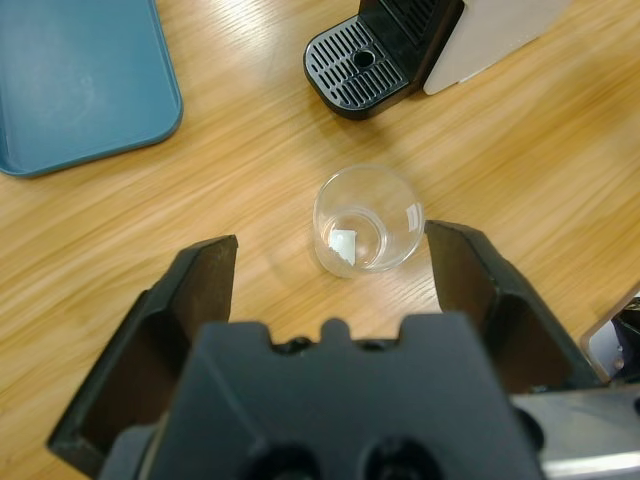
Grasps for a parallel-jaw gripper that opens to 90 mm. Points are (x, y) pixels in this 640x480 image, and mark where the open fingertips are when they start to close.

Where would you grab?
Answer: [[316, 190], [409, 261]]

